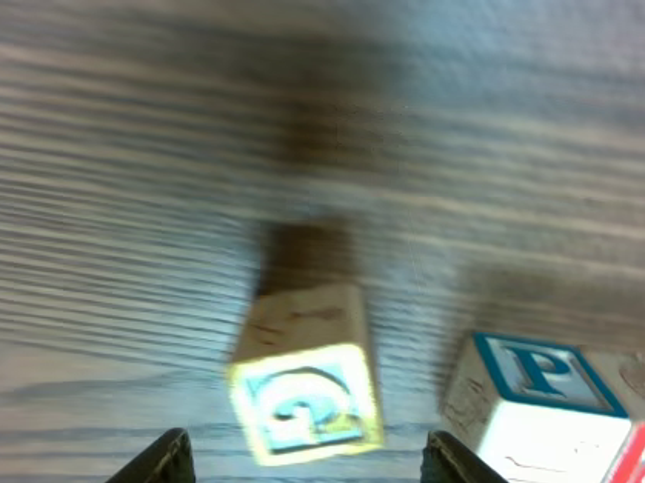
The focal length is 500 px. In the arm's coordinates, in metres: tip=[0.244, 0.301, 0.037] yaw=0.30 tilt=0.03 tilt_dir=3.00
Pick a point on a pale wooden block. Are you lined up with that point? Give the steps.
Pale wooden block: pixel (533, 413)
Spot straight below the gripper: (306, 411)
Gap right in the picture ≈ 0.048 m
Gap up in the picture ≈ 0.001 m
Picture right, in the arm's axes = (cos(yaw), sin(yaw)) = (cos(0.30), sin(0.30)) = (0.955, 0.296)
Picture up, in the arm's axes = (-sin(yaw), cos(yaw)) = (-0.296, 0.955)
Move = gap right × picture right + gap up × picture up = 0.048 × (0.955, 0.296) + 0.001 × (-0.296, 0.955) = (0.046, 0.015) m
Target = tip + move = (0.244, 0.301) + (0.046, 0.015) = (0.290, 0.316) m
Length of the move = √(0.046² + 0.015²) = 0.048 m
Lined up (within 0.02 m)? 0.048 ≥ 0.02, so no
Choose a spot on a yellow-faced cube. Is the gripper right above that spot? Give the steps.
Yellow-faced cube: pixel (300, 371)
Spot straight below the gripper: (306, 411)
Gap right in the picture ≈ -0.001 m
Gap up in the picture ≈ 0.010 m
Picture right, in the arm's axes = (cos(yaw), sin(yaw)) = (cos(0.30), sin(0.30)) = (0.955, 0.296)
Picture up, in the arm's axes = (-sin(yaw), cos(yaw)) = (-0.296, 0.955)
Move = gap right × picture right + gap up × picture up = -0.001 × (0.955, 0.296) + 0.010 × (-0.296, 0.955) = (-0.004, 0.009) m
Target = tip + move = (0.244, 0.301) + (-0.004, 0.009) = (0.240, 0.310) m
Length of the move = √((-0.004)² + 0.009²) = 0.010 m
Lined up (within 0.02 m)? 0.010 < 0.02, so yes
